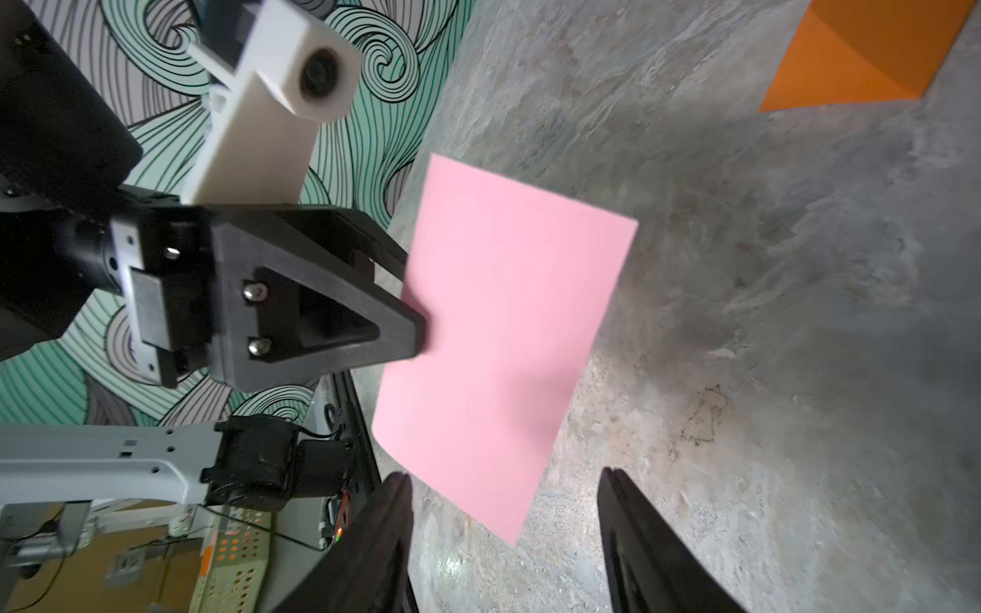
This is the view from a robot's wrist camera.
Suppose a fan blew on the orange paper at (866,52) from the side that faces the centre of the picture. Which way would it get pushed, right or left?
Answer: Right
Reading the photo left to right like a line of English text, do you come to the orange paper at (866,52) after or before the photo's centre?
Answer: After
